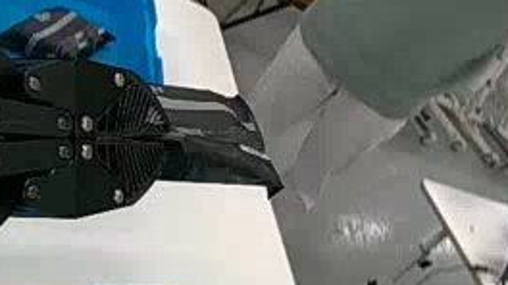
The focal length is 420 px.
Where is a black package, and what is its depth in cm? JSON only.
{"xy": [54, 35], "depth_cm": 52.7}
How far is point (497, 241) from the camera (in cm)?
115.3
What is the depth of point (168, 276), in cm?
42.8
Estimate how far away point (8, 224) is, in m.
0.369
